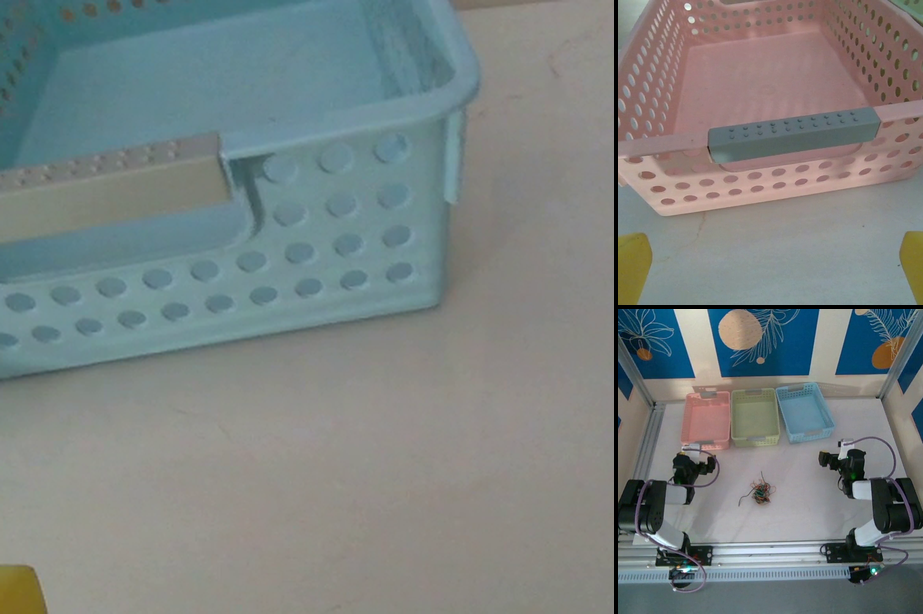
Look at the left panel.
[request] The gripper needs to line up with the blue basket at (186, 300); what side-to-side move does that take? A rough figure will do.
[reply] Just about 0.05 metres to the left.
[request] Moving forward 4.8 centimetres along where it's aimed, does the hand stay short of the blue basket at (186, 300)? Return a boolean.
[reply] true
